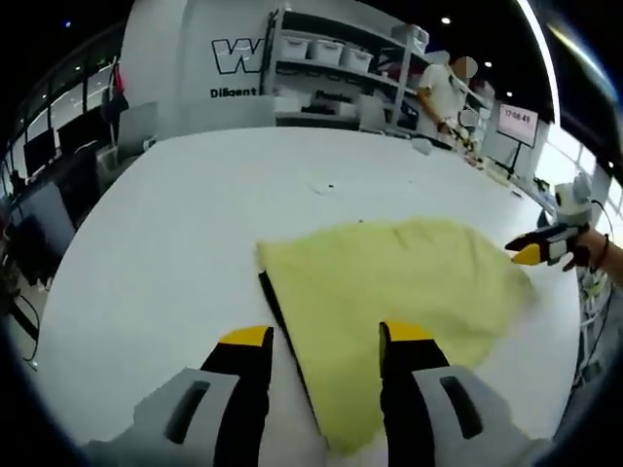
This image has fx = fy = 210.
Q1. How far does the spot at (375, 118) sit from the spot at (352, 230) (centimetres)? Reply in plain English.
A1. Roughly 212.7 cm in a straight line.

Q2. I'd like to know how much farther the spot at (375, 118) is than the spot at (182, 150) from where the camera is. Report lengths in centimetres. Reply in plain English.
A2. Just about 141.1 cm.

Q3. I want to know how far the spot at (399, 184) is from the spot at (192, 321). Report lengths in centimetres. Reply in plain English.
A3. 44.6 cm or so.

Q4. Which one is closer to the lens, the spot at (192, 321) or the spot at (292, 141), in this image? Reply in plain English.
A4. That would be the spot at (192, 321).

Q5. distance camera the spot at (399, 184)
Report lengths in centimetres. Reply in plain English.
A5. Looks like 42.5 cm.

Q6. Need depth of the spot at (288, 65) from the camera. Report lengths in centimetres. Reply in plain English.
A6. Depth: 169.4 cm.

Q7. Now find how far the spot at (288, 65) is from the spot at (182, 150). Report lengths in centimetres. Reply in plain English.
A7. ~200.6 cm

